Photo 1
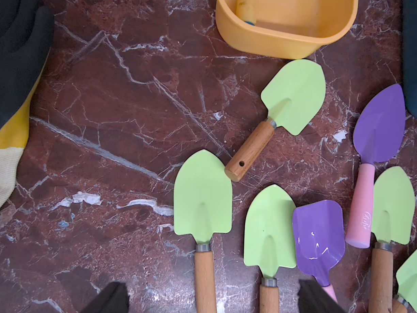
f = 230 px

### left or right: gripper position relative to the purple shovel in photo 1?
left

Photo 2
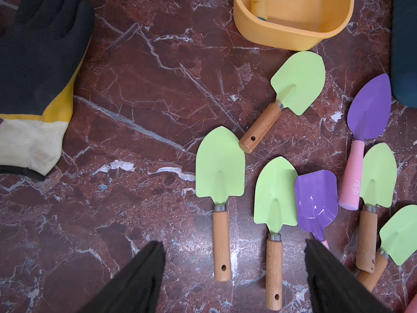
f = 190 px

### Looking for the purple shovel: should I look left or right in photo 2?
right

